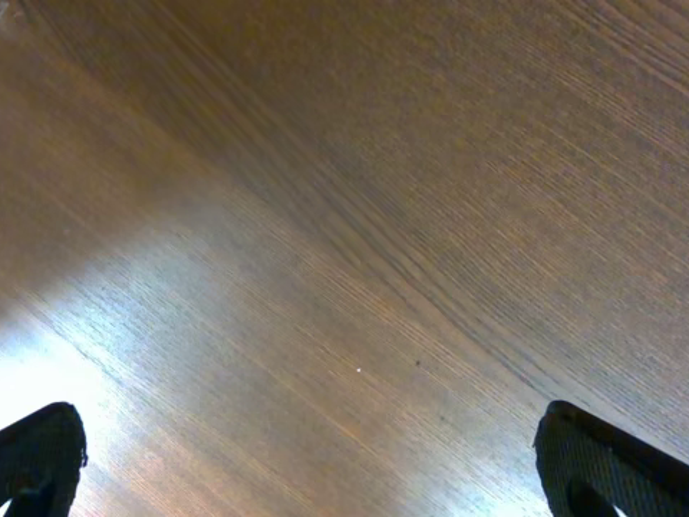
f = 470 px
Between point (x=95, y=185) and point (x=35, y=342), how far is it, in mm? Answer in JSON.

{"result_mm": 160}

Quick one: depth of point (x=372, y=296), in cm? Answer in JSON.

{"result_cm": 29.1}

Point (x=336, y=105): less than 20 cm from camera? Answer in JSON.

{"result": false}

